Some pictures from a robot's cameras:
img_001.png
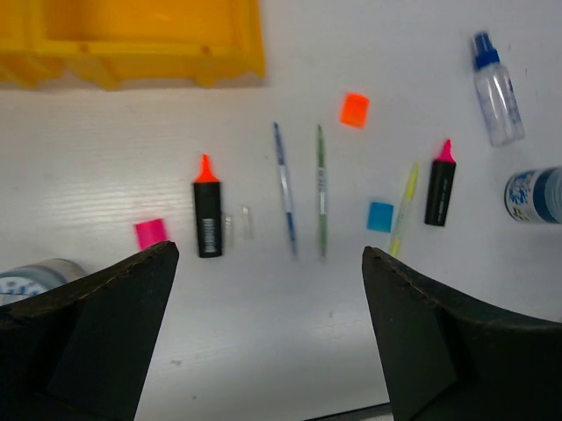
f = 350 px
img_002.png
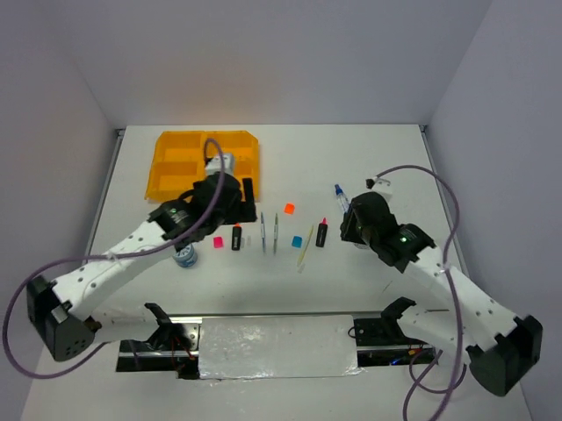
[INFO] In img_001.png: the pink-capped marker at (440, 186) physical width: 2.5 centimeters
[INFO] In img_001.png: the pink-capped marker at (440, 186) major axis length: 10.0 centimeters
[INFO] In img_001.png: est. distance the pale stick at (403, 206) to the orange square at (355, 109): 11.9 centimeters
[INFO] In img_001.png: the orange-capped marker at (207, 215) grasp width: 2.6 centimeters
